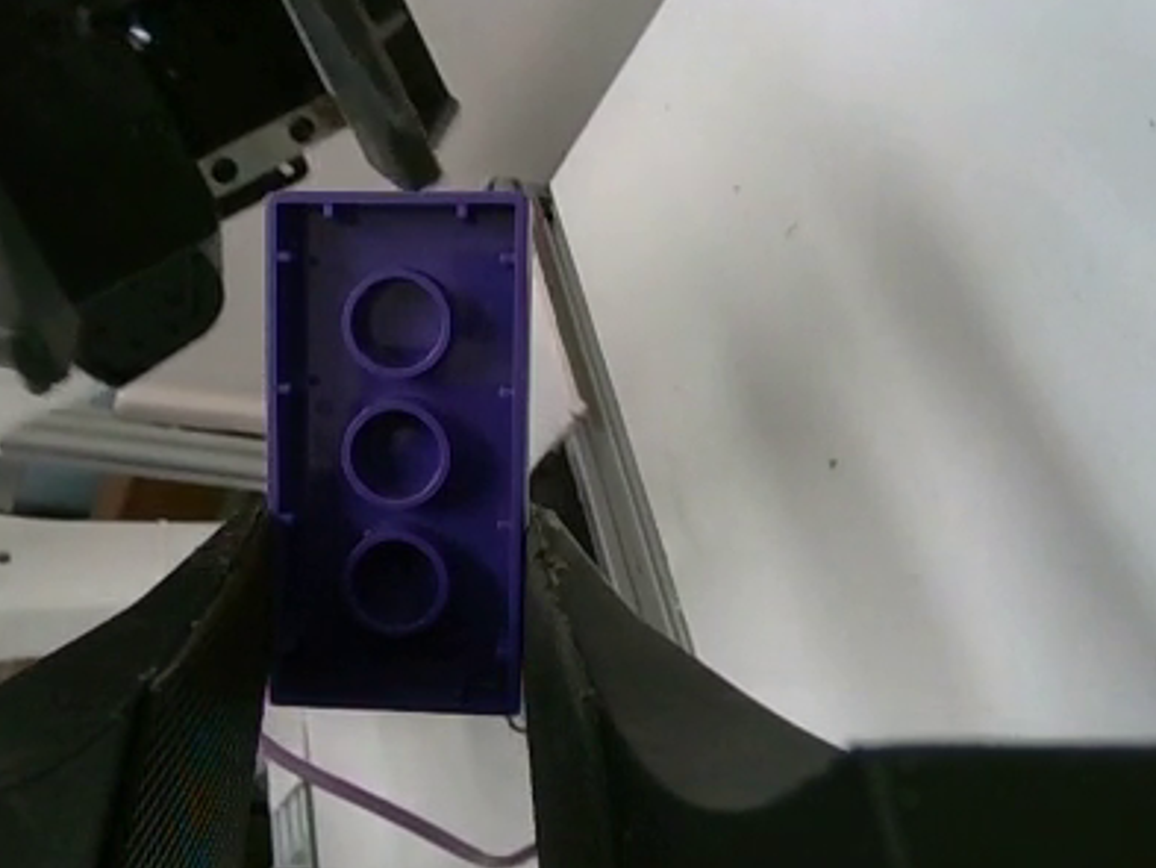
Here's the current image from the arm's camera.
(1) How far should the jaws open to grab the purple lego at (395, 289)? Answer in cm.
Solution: Something like 3.1 cm.
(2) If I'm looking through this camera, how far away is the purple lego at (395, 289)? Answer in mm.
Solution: About 141 mm from the camera.
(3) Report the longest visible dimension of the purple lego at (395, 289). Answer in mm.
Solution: around 63 mm
